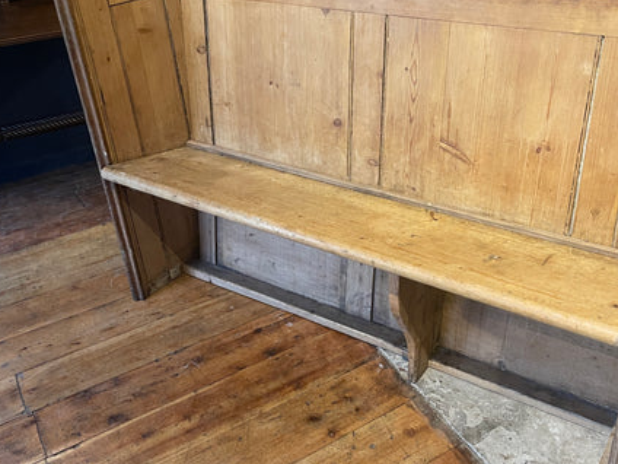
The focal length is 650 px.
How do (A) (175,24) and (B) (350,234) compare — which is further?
(A) (175,24)

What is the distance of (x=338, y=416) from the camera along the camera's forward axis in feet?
5.63

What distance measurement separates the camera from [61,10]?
173 cm

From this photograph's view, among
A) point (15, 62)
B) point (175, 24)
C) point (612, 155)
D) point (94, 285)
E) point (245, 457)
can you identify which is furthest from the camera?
point (15, 62)

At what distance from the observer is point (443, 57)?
1494mm

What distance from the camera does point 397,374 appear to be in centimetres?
183

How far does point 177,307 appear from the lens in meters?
2.17

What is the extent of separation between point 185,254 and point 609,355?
1.40 meters

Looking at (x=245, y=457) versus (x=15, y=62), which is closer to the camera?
(x=245, y=457)

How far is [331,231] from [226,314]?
0.70m

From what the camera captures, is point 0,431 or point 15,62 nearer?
point 0,431

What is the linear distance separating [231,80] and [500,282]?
1015mm

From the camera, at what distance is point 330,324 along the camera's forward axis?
201 cm

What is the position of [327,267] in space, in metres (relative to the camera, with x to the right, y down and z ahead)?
(0.06, 0.11, 2.02)

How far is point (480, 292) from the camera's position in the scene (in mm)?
1296

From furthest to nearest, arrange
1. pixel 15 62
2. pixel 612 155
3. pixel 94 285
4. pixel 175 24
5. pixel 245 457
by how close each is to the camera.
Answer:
pixel 15 62 > pixel 94 285 > pixel 175 24 > pixel 245 457 > pixel 612 155

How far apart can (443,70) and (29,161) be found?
7.26ft

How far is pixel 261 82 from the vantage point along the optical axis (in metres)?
1.84

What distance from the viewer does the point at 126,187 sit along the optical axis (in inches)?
79.9

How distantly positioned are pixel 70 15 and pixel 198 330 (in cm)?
97

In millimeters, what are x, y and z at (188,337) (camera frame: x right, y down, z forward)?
(-363, 320, 2031)

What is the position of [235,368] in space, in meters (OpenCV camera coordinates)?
(-0.21, 0.39, 1.90)

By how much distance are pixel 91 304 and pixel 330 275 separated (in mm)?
803
